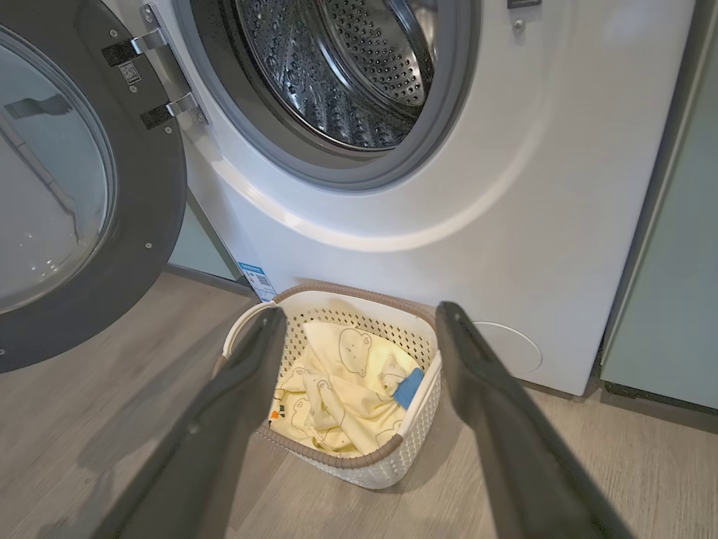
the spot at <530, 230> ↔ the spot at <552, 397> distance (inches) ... 11.5
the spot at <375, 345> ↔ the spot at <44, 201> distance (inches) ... 17.7
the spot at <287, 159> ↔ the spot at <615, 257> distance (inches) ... 14.2
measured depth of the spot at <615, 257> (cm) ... 29.9
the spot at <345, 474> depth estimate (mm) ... 400
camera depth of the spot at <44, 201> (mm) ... 400
